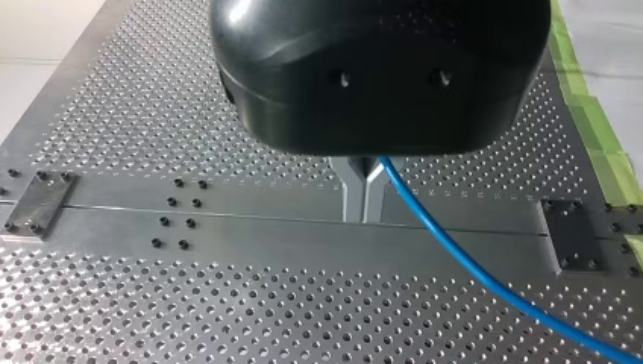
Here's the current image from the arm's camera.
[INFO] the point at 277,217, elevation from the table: 0.00 m
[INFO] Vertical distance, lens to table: 0.44 m
